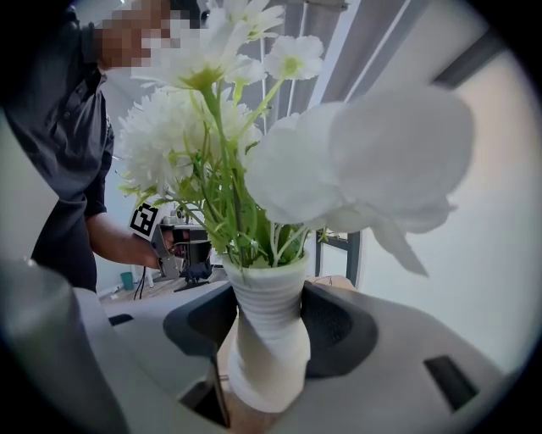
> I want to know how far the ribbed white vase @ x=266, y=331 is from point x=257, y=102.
Looks like 264.0 cm.
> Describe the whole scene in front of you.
My gripper is around a ribbed white vase filled with white flowers and green stems. A person in dark clothing stands on the left, with their face pixelated, and a black and white square marker is visible near their hand. The background looks like a bright indoor room with pale walls.
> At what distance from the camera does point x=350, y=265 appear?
It's roughly 103.8 cm from the lens.
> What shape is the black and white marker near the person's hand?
The marker is square.
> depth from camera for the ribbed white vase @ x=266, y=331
About 7.4 cm from the camera.
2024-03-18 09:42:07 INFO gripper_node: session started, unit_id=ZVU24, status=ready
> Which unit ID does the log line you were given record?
The log line records the unit ID ZVU24.
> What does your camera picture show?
It shows a white vase of white flowers between the dark jaws of a gripper, with a person in dark clothes standing to the left.
